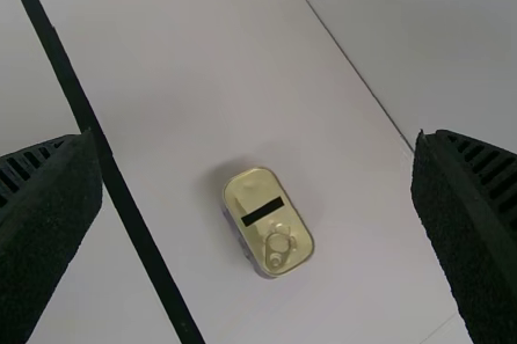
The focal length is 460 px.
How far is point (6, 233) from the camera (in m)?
0.077
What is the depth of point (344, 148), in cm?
52.6
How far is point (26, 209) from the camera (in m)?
0.083
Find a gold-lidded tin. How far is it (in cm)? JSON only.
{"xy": [274, 236], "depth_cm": 41.9}
